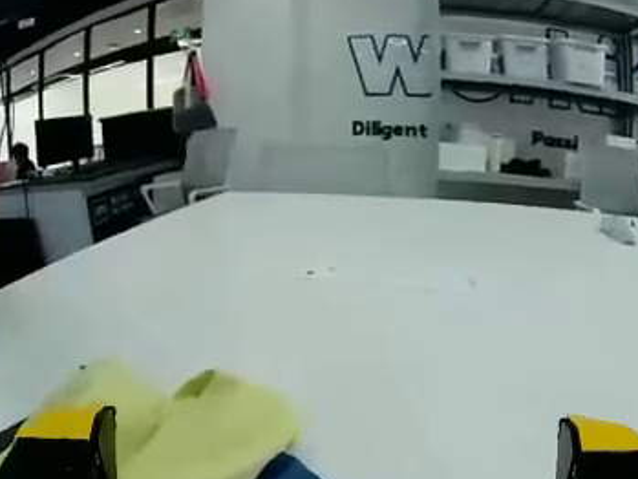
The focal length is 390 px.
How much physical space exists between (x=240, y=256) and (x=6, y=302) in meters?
0.394

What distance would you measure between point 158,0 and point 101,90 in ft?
3.872

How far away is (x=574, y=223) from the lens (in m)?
0.802

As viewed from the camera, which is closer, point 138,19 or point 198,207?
point 198,207

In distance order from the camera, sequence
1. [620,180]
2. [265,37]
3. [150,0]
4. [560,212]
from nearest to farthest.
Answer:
1. [560,212]
2. [620,180]
3. [265,37]
4. [150,0]

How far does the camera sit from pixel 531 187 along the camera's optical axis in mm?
2046

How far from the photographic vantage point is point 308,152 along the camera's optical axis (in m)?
1.221

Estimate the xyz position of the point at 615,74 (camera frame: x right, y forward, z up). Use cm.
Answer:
(220.7, 206.3, 125.3)

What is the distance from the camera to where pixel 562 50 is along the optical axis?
1606mm

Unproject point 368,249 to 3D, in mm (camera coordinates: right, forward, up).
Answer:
(83, 645, -17)

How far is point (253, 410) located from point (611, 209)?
2.222 meters

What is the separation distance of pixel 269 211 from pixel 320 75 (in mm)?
2018

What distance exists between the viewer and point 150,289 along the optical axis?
0.494 meters

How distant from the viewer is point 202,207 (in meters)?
1.016

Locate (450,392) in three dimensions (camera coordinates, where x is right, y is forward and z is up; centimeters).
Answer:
(10.8, 28.8, -12.6)

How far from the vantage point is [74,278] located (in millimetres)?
528

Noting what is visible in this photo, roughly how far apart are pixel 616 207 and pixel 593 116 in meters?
0.943

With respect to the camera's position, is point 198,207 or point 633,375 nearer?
point 633,375

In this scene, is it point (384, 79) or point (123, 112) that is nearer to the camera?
point (384, 79)

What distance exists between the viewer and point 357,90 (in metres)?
2.601

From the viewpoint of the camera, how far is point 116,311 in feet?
1.413

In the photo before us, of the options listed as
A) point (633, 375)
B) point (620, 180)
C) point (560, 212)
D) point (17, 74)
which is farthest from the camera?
point (17, 74)

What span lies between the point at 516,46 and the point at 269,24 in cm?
162.6
